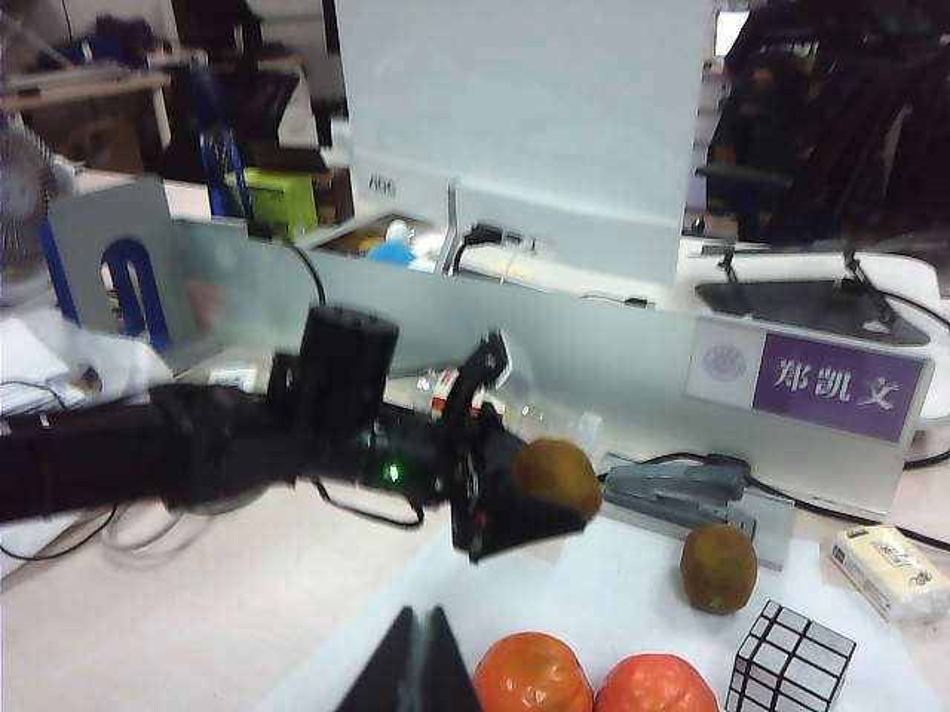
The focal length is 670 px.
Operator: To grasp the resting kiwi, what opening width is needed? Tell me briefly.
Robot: About 0.057 meters.
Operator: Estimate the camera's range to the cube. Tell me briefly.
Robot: Estimated at 0.430 meters.
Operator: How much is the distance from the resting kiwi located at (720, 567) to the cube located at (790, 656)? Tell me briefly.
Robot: Approximately 0.089 meters.
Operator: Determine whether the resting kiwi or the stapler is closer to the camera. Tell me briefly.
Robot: Looks like the resting kiwi.
